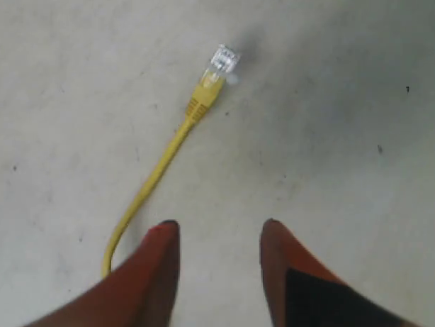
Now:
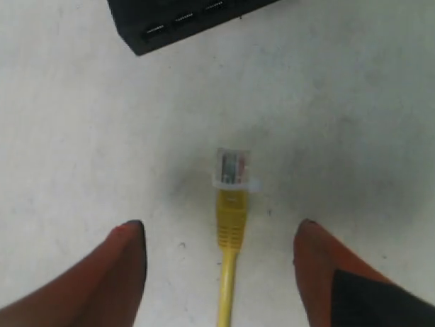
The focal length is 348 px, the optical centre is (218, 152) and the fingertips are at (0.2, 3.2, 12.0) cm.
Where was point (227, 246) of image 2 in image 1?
[190, 116]
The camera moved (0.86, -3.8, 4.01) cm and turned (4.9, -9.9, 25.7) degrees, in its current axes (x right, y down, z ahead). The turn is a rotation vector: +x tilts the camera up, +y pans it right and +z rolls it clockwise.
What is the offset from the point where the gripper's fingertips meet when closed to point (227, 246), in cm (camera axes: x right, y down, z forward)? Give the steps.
In image 1: (190, 116)
Lens distortion: small
Without the rotation = (190, 116) rotated by (-4.9, 9.9, -25.7) degrees = (242, 147)
Disparity in y = 147 - 246 = -99 px
Pixels from centre = 147 - 152 = -5 px
Depth = (focal length * move down - pixels from centre * move ahead) / disparity = (348 * (-3.8) - (-5) * 4.01) / (-99) = (-1322.4 - (-20.05)) / (-99) = -1302.35 / (-99) = 13.2 cm
Right of the camera = (x - centre x) * depth / focal length = (227 - 218) * 13.2 / 348 = 0.3 cm
Down from the camera = (y - centre y) * depth / focal length = (246 - 152) * 13.2 / 348 = 3.6 cm
From the fingertips = (right, down, depth) - fingertips = (0.3, 3.6, 13.2) - (0.2, 3.2, 12.0) = (0.1, 0.4, 1.2) cm
Is that point where the fingertips would close? maybe
